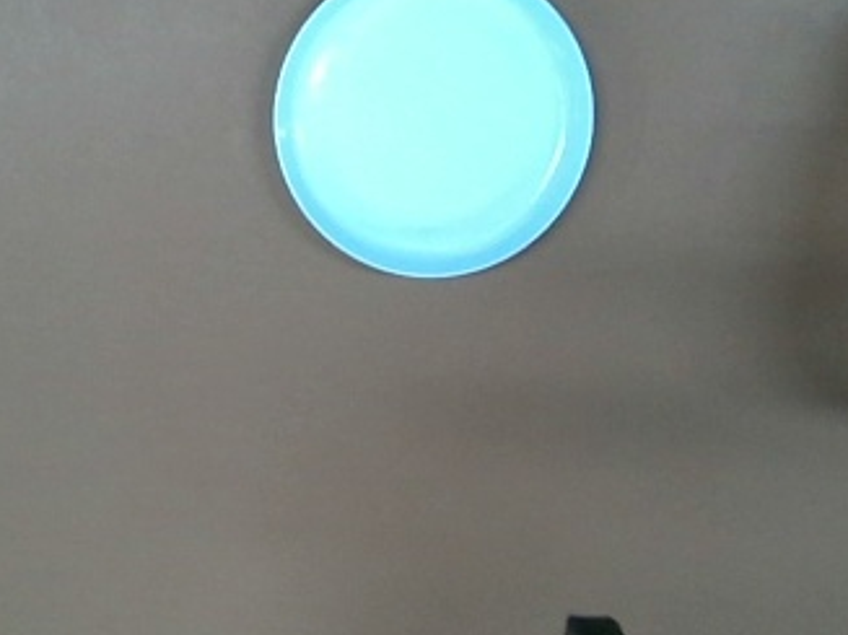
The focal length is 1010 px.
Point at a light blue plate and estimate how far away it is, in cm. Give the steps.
Pixel: (434, 89)
Edges: (276, 116), (595, 116)
Size in the image = 595 - 276 = 319 px
Physical size: about 18.7 cm
Distance from the camera = focal length * physical size / size in the image = 1010 * 18.7 / 319 = 59.2 cm
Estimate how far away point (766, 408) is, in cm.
62.6
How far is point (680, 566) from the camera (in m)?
0.646
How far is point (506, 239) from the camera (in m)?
0.601
